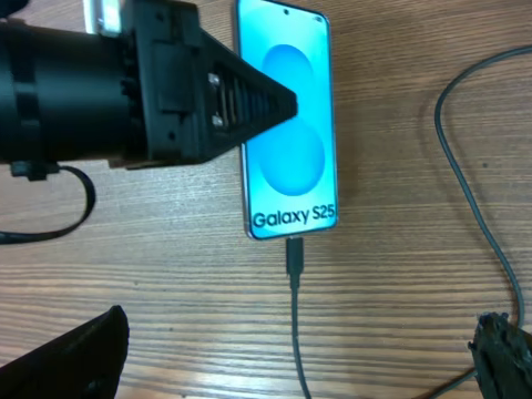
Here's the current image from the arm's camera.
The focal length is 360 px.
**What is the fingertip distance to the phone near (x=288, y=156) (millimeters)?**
That's about 149 millimeters.

